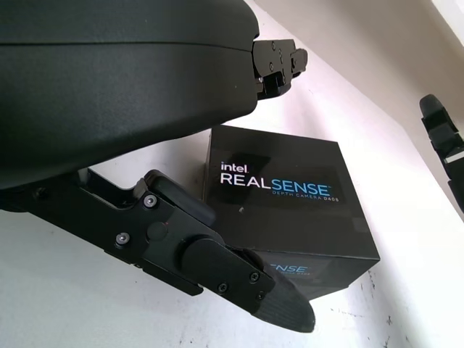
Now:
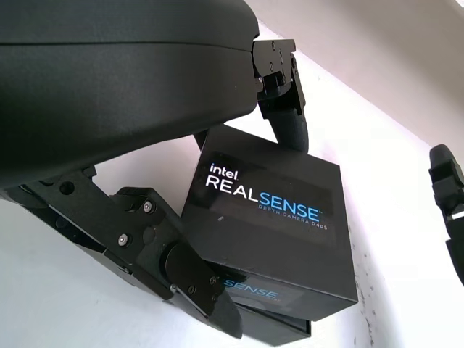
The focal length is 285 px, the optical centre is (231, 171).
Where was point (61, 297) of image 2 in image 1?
[114, 292]
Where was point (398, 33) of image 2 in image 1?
out of view
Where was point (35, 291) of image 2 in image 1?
[84, 290]
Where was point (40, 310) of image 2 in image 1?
[95, 310]
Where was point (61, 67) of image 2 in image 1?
on the gripper
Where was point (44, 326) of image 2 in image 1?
[103, 327]
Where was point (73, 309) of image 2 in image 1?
[130, 304]
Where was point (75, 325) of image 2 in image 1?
[135, 320]
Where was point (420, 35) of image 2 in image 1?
out of view
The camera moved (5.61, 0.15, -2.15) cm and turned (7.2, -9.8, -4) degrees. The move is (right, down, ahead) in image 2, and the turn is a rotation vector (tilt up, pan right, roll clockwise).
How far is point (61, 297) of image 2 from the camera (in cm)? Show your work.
Match in image 1: (114, 292)
Lens distortion: small
Corrected for the turn = (114, 292) rotated by (-7.2, 9.8, 4) degrees = (153, 321)
Parallax in x = 153 − 61 = 92 px
Pixels from centre = 153 − 231 = -78 px
Depth = (focal length × move right − pixels from centre × move ahead) ÷ parallax = (285 × 5.61 − (-78) × (-2.15)) ÷ 92 = (1598.85 − 167.7) ÷ 92 = 1431.15 ÷ 92 = 15.6 cm
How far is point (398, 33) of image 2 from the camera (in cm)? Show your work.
Match in image 1: out of view, so can't triangulate
Estimated depth ≈ 39.1 cm
